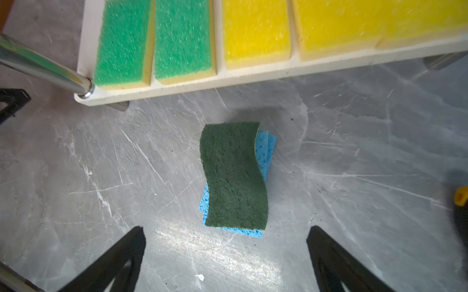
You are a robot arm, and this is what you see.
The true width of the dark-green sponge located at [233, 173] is 2.5 in.
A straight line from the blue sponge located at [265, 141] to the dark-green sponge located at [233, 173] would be 2.2 in long.
